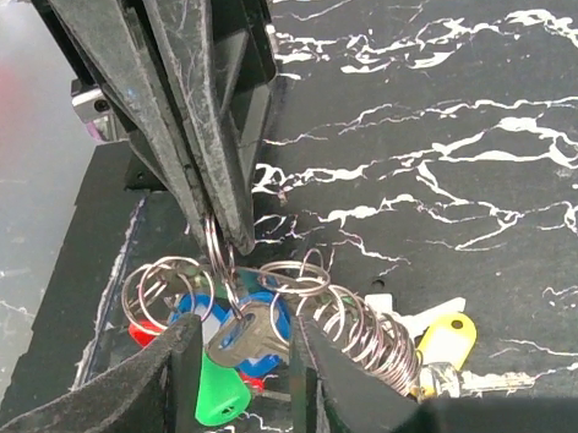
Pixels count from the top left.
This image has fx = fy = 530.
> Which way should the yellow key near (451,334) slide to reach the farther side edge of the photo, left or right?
left
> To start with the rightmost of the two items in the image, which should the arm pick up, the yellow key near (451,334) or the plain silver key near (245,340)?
the yellow key
